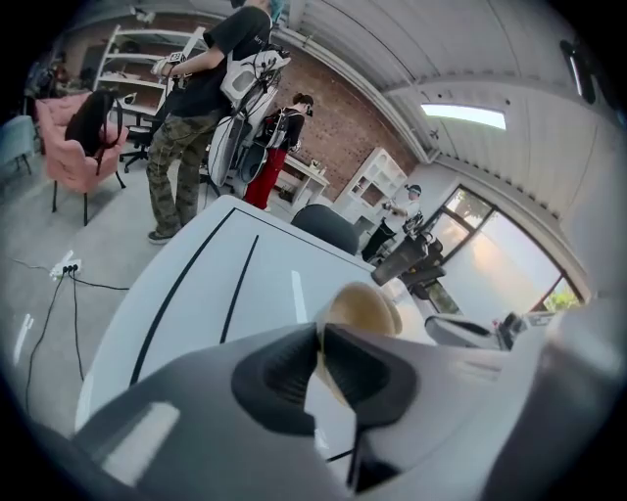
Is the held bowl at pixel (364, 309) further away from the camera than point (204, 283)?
no
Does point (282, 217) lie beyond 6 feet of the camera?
yes
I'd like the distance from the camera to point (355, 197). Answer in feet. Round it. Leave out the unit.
10
